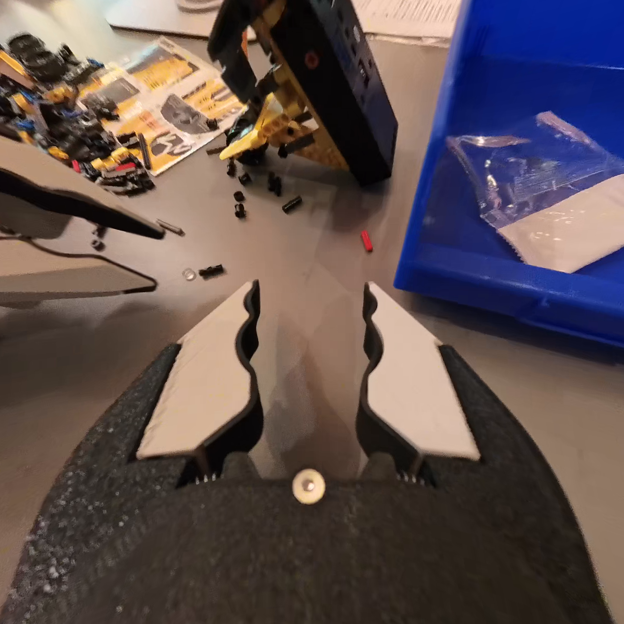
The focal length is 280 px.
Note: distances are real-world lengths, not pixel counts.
How much is the distance from point (387,110) to point (293,522)?
Answer:
23.7cm
Are the camera and point (23,446) less than 7cm apart? Answer yes or no.
Answer:
no
Distance of point (293,522) from the lens?
Answer:
4.8cm
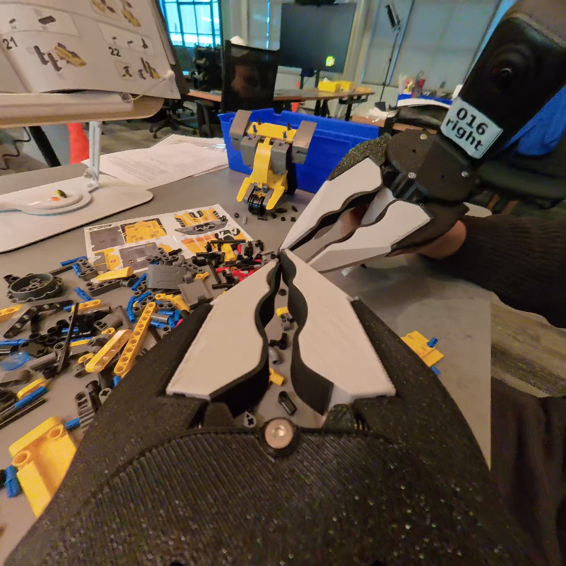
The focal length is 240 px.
How much is the distance from point (57,471) to point (3,258)?
Answer:
26.4cm
Are the camera and point (3,258) less than 50cm apart? Answer yes or no.
Answer:
yes
Distance of point (363,151) from the lens?
Answer:
18.4cm
